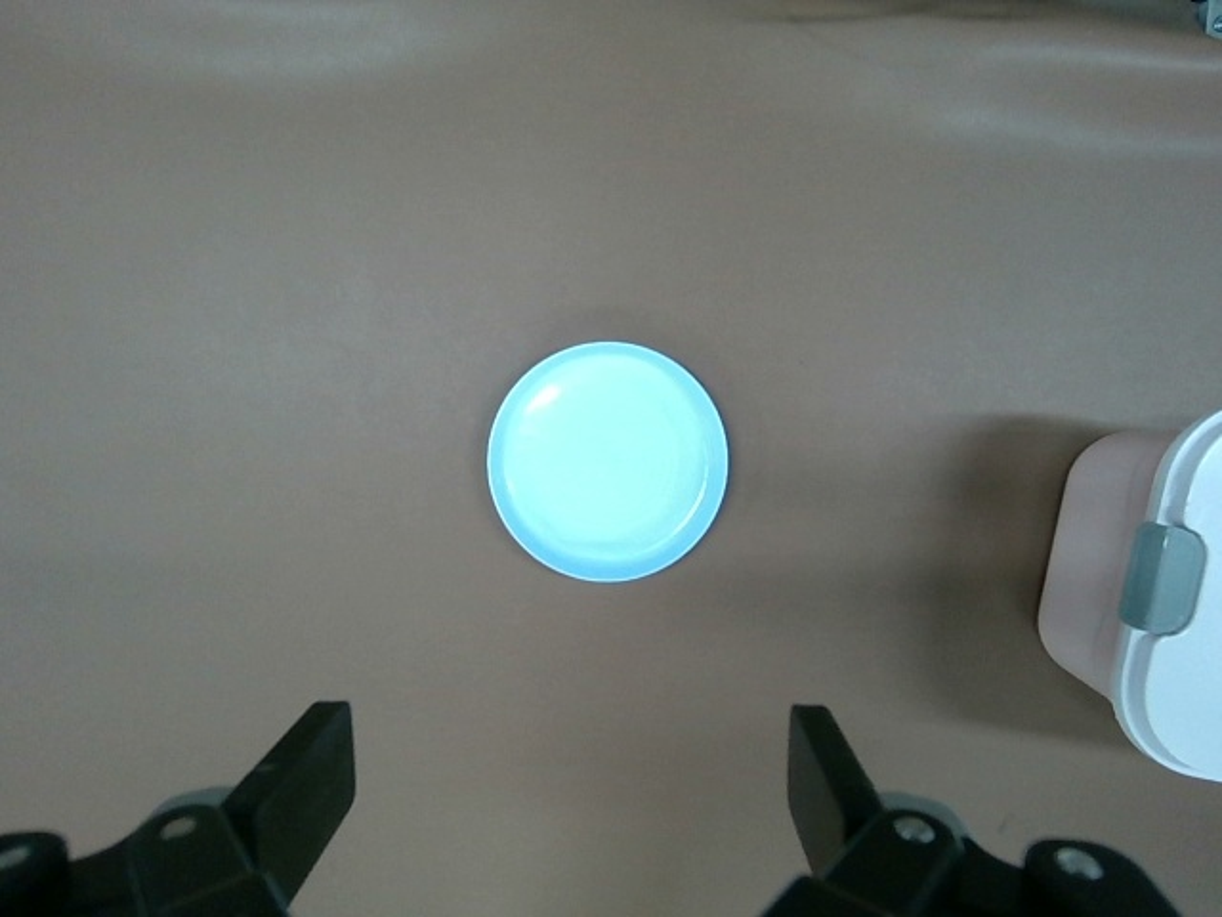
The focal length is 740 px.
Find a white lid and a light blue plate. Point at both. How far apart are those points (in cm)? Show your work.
White lid: pixel (1169, 667), depth ≈ 44.6 cm
Light blue plate: pixel (608, 457), depth ≈ 58.4 cm
Offset across the image ≈ 36.6 cm
Depth offset = 58.4 − 44.6 = 13.8 cm
Straight-line distance = √(offset across the image² + depth offset²) = √(36.6² + 13.8²) = 39.1 cm
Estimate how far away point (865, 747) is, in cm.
60.9
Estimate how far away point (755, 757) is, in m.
0.609
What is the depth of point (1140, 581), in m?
0.446
